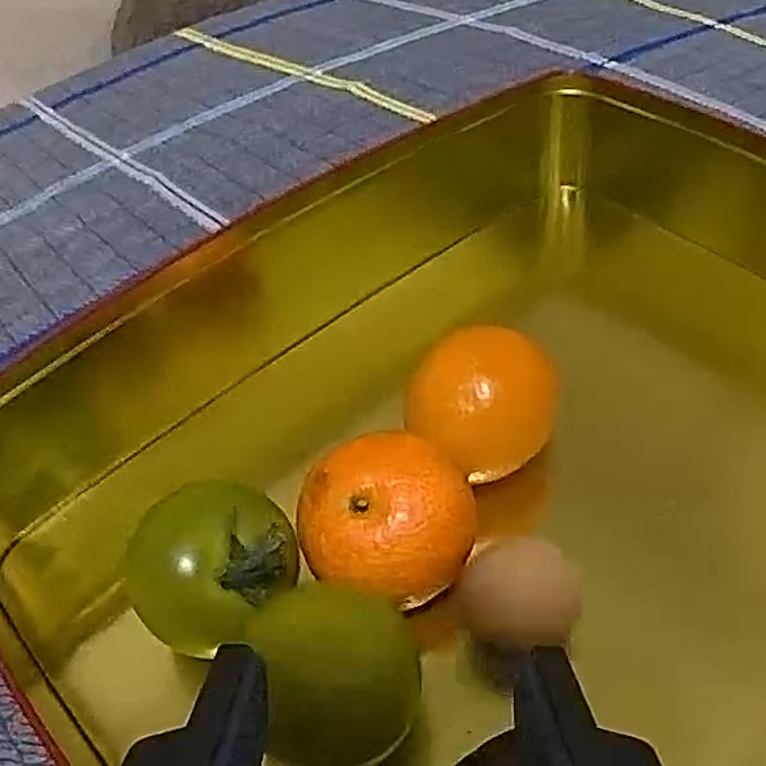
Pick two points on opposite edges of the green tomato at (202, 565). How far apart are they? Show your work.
True size ≈ 3.5 cm
Edges: (144, 623), (269, 499)
Size in pixels = √((269 − 144)² + (623 − 499)²) = 176 px
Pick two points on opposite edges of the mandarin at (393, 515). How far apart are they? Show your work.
True size ≈ 3.6 cm
Edges: (303, 486), (473, 542)
Size in pixels = √((473 − 303)² + (542 − 486)²) = 179 px
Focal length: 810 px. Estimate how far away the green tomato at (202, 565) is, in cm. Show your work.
Depth = focal length × true size / size in pixels = 810 × 3.5 / 176 = 16.1 cm
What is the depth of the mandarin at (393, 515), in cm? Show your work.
Depth = focal length × true size / size in pixels = 810 × 3.6 / 179 = 16.3 cm
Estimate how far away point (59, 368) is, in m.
0.18
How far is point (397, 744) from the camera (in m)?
0.14
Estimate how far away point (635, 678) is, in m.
0.16
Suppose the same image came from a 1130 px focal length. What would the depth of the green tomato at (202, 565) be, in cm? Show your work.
Depth = focal length × true size / size in pixels = 1130 × 3.5 / 176 = 22.5 cm
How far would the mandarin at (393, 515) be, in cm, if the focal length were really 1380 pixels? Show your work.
Depth = focal length × true size / size in pixels = 1380 × 3.6 / 179 = 27.8 cm
